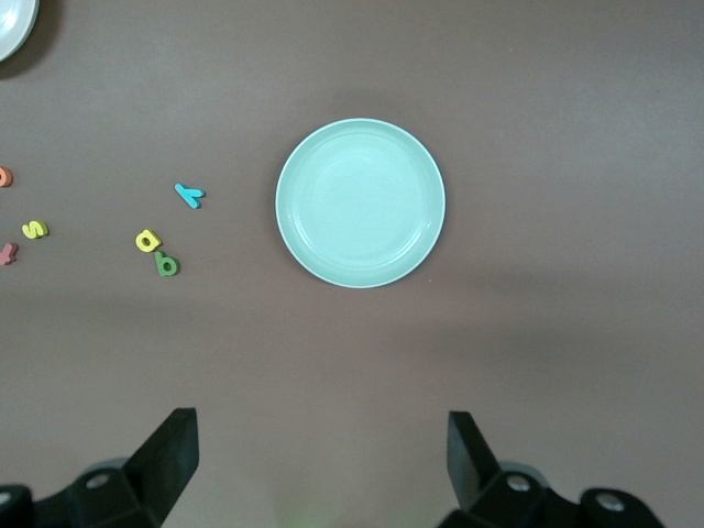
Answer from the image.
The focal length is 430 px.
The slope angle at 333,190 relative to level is 2 degrees.
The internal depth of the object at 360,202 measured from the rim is 18mm.
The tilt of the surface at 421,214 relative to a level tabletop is 20 degrees.
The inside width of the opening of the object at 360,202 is 187mm.
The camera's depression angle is 77 degrees.
